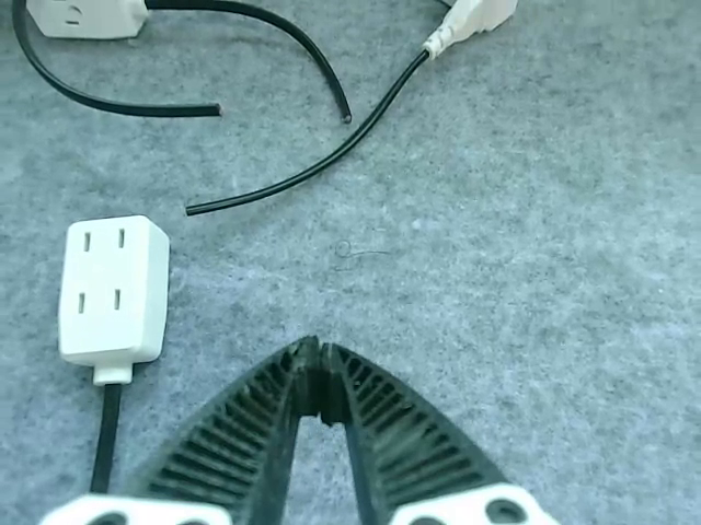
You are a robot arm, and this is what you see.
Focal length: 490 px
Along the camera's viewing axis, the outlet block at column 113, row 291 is 16.3 cm out.
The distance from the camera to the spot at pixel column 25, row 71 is 23.5 cm.
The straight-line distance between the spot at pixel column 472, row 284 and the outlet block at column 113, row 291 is 12.4 cm.
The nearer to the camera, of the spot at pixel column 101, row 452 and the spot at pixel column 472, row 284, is the spot at pixel column 101, row 452.
